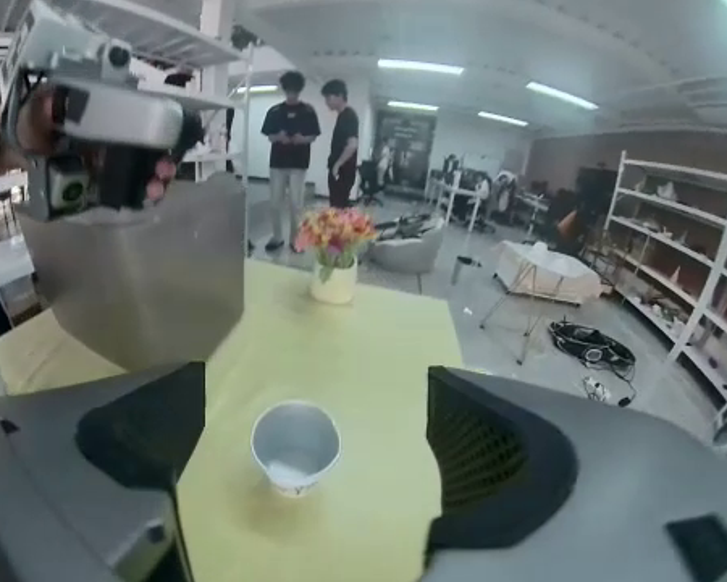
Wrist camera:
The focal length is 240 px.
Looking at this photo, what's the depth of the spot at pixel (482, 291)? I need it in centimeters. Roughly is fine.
It's about 254 centimeters away.

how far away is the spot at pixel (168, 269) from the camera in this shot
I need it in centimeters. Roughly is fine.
Maybe 20 centimeters.

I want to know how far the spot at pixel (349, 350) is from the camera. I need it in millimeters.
Looks like 422 millimeters.

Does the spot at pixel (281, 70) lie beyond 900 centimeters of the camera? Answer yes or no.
No

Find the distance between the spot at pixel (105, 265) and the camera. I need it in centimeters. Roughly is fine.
15 centimeters or so.

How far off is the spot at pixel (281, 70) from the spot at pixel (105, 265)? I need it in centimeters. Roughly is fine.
I get 568 centimeters.

